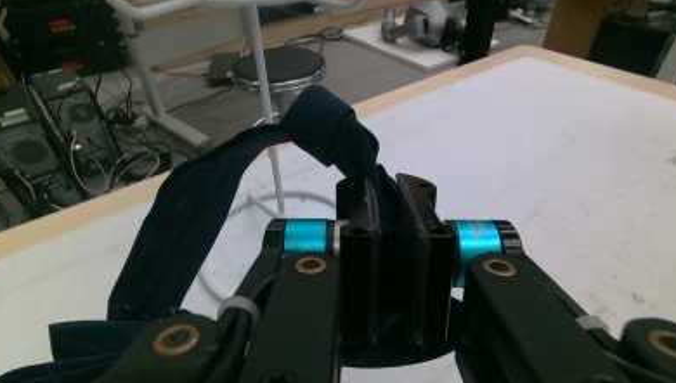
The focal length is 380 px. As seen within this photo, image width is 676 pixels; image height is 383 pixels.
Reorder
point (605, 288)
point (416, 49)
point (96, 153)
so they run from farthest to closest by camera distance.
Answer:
point (416, 49) > point (96, 153) > point (605, 288)

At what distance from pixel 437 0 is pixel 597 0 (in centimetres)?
96.3

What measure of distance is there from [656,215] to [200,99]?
82.87 inches

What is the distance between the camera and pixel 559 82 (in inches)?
22.46

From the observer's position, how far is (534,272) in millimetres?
69

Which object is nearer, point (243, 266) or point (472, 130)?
point (243, 266)

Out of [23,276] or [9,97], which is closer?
[23,276]

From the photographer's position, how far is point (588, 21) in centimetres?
200.2

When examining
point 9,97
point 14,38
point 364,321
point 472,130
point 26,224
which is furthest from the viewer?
point 14,38

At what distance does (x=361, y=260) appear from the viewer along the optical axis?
3.19 inches

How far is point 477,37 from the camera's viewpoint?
1.51 metres

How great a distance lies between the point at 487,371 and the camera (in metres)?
0.07

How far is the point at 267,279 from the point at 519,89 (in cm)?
58.4

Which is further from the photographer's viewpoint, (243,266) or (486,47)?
(486,47)

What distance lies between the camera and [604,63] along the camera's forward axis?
201.3 cm

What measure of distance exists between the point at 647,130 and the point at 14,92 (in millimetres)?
1708

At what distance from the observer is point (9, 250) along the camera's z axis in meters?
0.35

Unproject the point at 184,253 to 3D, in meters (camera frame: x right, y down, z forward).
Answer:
(-0.044, 0.018, 0.108)

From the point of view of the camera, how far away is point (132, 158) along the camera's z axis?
156.3 cm

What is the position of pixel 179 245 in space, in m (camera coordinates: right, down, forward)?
(-0.045, 0.015, 0.107)

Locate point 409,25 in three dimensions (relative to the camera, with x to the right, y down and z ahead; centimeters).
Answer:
(49.0, -113.5, 253.8)

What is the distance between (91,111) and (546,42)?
2.39 meters

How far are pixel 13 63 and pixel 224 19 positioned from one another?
4.169 feet
